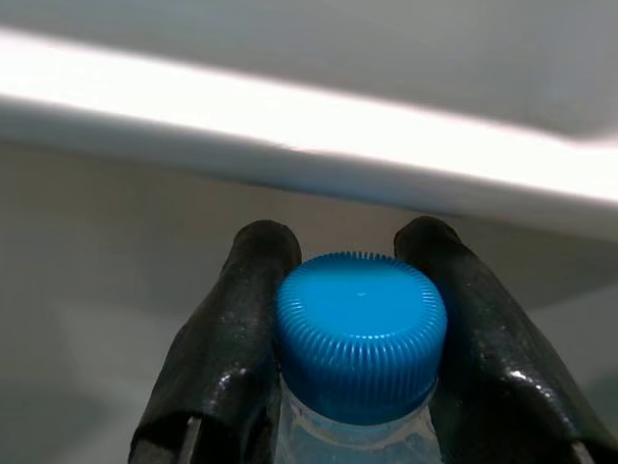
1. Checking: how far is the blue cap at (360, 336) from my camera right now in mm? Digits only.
59
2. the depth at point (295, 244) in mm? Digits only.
89
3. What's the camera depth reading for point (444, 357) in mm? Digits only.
65
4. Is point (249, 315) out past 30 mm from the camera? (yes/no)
Yes.
